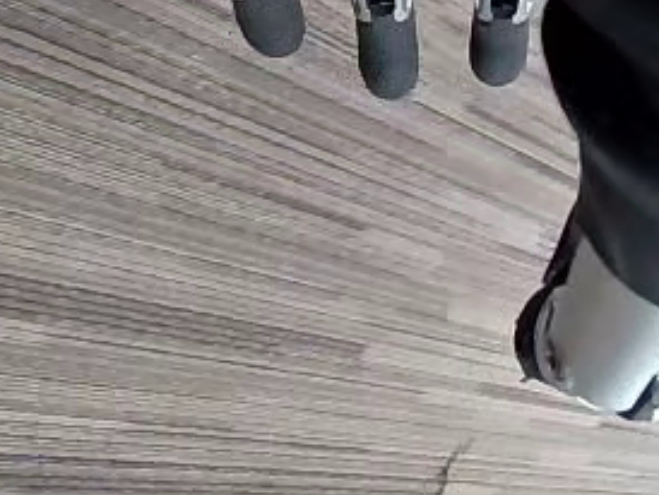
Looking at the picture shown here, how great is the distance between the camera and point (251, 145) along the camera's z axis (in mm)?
616

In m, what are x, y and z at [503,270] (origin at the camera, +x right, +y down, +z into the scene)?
(0.188, 0.028, 0.773)

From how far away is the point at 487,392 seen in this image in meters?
0.798

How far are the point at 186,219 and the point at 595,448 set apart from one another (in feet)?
1.986

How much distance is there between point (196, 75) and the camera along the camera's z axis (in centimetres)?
58.2

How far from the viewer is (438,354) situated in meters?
0.756

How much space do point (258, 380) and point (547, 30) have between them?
620 mm

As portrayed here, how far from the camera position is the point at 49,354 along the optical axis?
0.591 metres

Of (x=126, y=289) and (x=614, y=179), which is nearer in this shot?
(x=614, y=179)

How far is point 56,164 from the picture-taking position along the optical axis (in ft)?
1.834

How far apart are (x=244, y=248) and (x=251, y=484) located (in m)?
0.213

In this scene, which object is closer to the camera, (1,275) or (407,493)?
(1,275)

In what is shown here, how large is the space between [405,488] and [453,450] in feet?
0.209

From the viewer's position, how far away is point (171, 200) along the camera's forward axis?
1.966 ft

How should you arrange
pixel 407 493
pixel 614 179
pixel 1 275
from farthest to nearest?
pixel 407 493 > pixel 1 275 > pixel 614 179

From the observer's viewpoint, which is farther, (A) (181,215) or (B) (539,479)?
(B) (539,479)

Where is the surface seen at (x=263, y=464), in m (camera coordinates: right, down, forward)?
(-0.053, 0.192, 0.693)

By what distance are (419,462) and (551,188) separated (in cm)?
32.3

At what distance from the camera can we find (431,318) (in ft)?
2.436

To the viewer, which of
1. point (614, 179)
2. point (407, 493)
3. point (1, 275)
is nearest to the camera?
point (614, 179)

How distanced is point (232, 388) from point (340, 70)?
0.939 ft

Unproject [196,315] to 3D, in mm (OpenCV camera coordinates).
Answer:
(-103, 54, 632)

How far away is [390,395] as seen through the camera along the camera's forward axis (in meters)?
0.739
